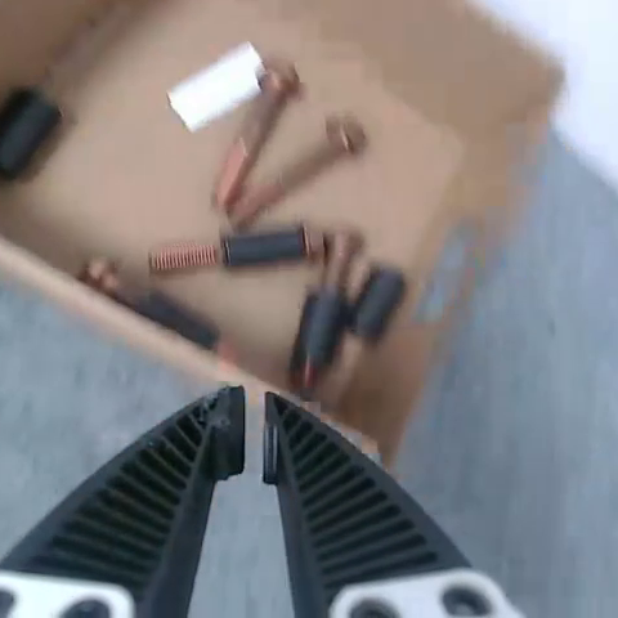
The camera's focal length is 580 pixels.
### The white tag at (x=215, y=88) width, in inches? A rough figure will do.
1 in, roughly.

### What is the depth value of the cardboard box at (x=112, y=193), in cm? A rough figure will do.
I'd say 25 cm.

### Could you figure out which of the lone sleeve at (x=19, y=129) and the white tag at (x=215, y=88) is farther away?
The white tag is further.

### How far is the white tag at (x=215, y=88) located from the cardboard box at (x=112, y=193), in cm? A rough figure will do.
They're about 7 cm apart.

